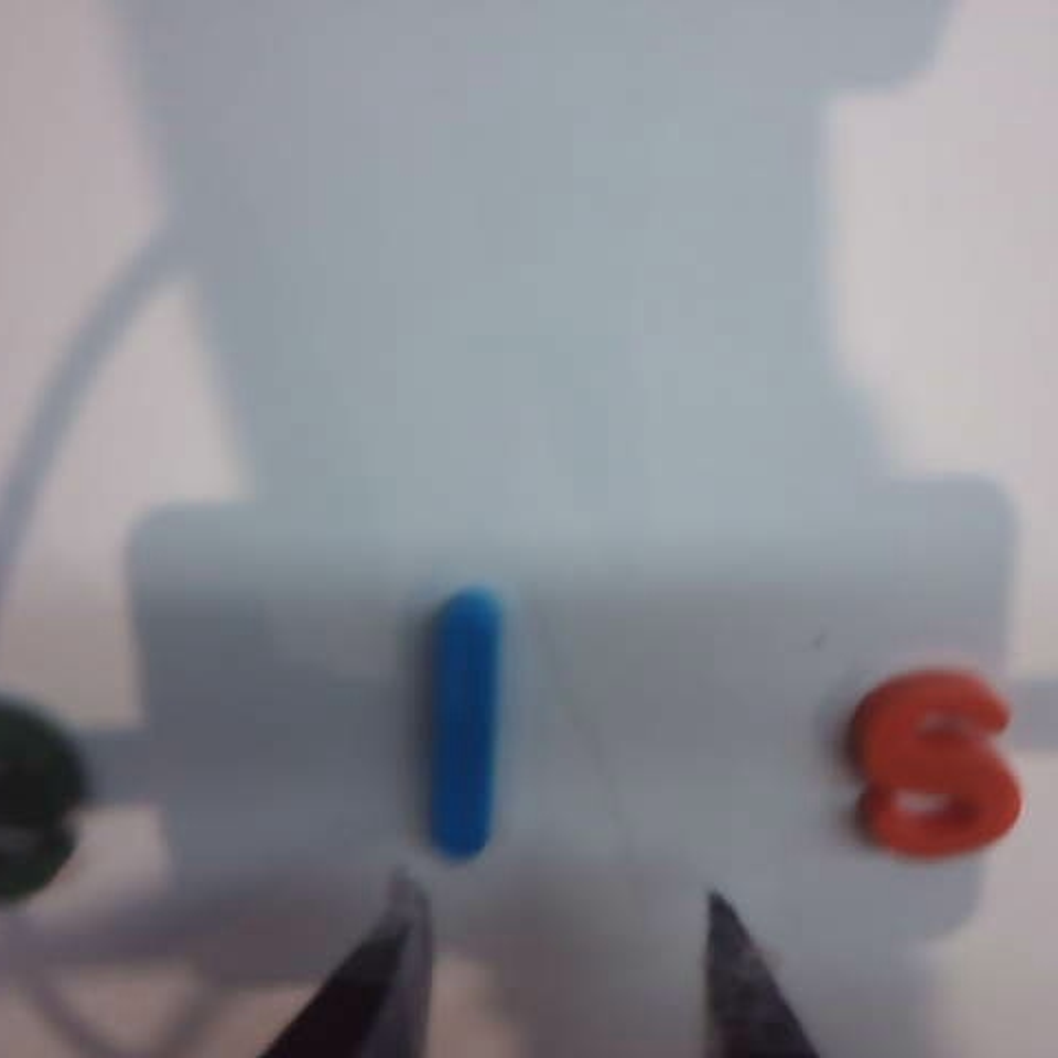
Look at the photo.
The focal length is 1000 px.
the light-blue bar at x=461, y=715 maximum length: 3 cm.
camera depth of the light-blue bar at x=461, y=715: 12 cm.
